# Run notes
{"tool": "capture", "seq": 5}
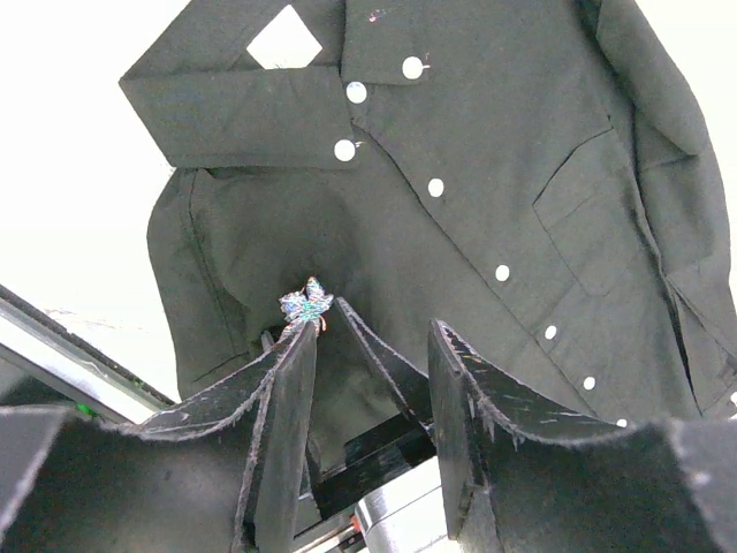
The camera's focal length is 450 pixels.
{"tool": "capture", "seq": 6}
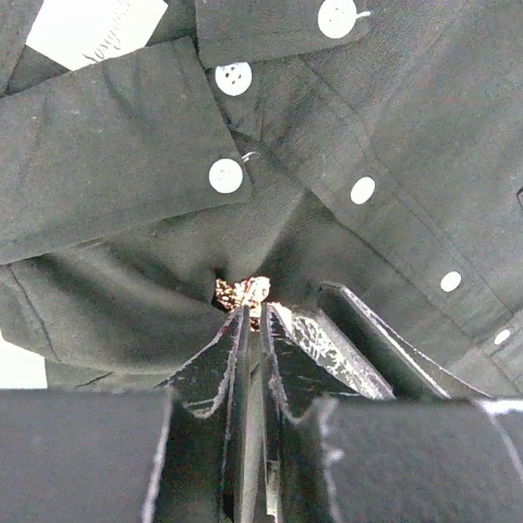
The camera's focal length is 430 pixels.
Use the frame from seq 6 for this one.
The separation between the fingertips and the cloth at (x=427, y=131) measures 100 mm.
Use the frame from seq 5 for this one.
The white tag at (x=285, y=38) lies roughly 166 mm from the fingertips.
